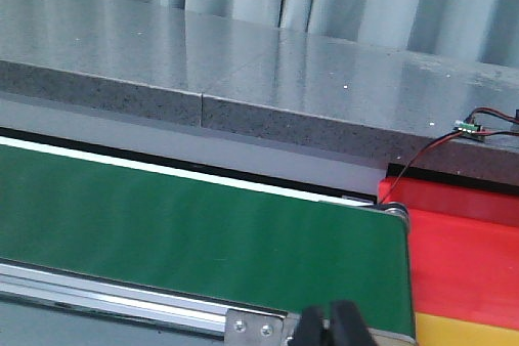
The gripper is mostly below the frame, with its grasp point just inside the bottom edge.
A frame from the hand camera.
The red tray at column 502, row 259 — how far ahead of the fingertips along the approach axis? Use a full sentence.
The approach-axis offset between the TCP and the red tray is 372 millimetres.

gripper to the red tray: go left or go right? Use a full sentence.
In the photo, the red tray is found to the right of the gripper.

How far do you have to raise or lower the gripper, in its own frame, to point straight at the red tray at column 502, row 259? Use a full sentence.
For the arm to point straight at the red tray at column 502, row 259, its up/down shift in the end effector's frame is 163 millimetres down.

